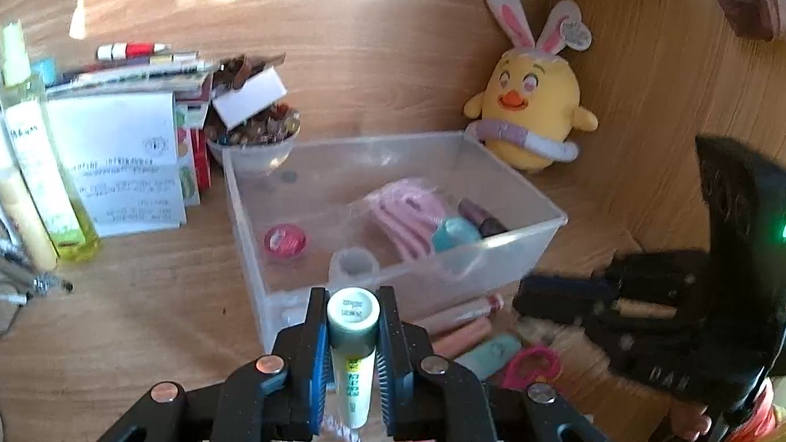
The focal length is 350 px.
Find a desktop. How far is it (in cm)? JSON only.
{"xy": [128, 326], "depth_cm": 21.0}
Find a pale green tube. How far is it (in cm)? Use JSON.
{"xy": [352, 377], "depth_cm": 11.9}
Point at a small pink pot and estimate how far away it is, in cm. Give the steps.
Position in the image: (285, 240)
Opposite edges: (263, 242), (306, 242)
Size in the image = 306 - 263 = 43 px
Physical size ≈ 3.6 cm
Distance from the camera = focal length × physical size / size in the image = 350 × 3.6 / 43 = 29.3 cm
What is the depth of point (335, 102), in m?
0.44
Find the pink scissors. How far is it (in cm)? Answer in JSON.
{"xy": [530, 363], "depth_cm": 21.7}
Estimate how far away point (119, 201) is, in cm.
26.2
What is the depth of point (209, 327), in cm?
22.6
